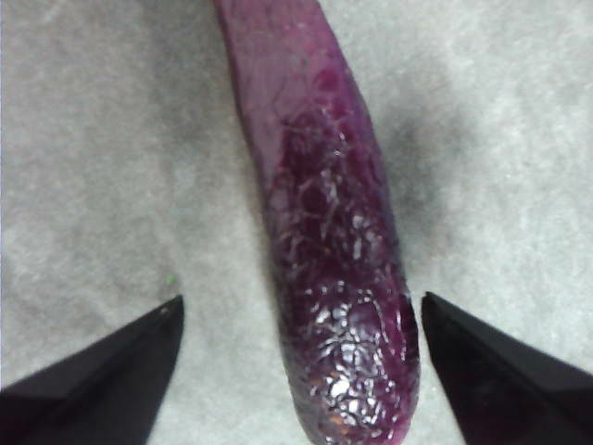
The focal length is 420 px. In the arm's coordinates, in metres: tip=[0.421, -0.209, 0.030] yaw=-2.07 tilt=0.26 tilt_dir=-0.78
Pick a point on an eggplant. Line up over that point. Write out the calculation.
Eggplant: pixel (329, 251)
Going straight down, the gripper lands at: (303, 308)
Offset right in the picture ≈ 0.006 m
Offset up in the picture ≈ 0.023 m
Picture right, in the arm's axes = (cos(yaw), sin(yaw)) = (cos(-2.07), sin(-2.07)) = (-0.479, -0.878)
Picture up, in the arm's axes = (-sin(yaw), cos(yaw)) = (0.878, -0.479)
Move = offset right × picture right + offset up × picture up = 0.006 × (-0.479, -0.878) + 0.023 × (0.878, -0.479) = (0.017, -0.016) m
Goal = tip + move = (0.421, -0.209) + (0.017, -0.016) = (0.438, -0.225) m
Length of the move = √(0.017² + (-0.016)²) = 0.023 m
Lined up before moving (within 0.02 m)? 0.023 ≥ 0.02, so no
